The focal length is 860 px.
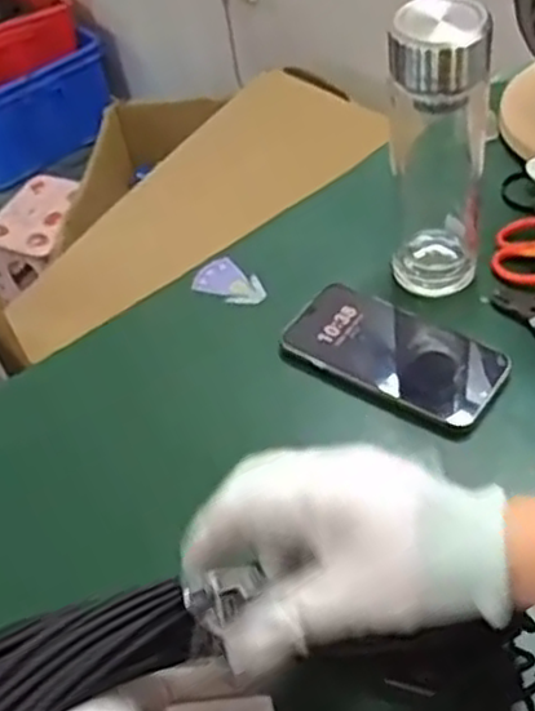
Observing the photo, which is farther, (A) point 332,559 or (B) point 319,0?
(B) point 319,0

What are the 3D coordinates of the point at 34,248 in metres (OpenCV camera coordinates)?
(-0.430, -0.196, 1.645)

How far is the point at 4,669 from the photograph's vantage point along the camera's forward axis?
15.59 inches

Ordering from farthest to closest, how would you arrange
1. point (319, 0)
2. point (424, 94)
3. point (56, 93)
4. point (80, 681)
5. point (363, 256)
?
1. point (56, 93)
2. point (319, 0)
3. point (363, 256)
4. point (424, 94)
5. point (80, 681)

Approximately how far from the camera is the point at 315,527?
0.347 meters

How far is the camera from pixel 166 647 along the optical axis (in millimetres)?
414

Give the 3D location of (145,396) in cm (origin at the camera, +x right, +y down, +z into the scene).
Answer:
(-10.0, 3.5, 71.4)

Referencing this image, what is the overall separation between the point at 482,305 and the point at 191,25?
1473mm

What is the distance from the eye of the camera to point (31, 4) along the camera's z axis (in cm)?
209.1

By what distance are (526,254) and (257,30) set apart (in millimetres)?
1081

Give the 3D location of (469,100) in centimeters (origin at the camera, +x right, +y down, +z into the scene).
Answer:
(13.6, -17.0, 58.1)

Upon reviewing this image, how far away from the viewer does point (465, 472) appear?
1.870ft

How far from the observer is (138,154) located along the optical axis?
1792 millimetres

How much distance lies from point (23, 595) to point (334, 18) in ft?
3.665

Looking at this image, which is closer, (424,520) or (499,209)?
(424,520)

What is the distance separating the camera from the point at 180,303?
0.711 m

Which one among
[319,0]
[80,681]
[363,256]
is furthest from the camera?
[319,0]

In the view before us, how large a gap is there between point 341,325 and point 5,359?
748 millimetres

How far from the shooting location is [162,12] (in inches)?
76.58

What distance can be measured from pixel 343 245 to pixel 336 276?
25 mm

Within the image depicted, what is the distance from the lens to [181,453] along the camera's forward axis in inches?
28.14

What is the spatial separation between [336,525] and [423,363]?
46.1 cm

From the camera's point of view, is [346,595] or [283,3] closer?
[346,595]
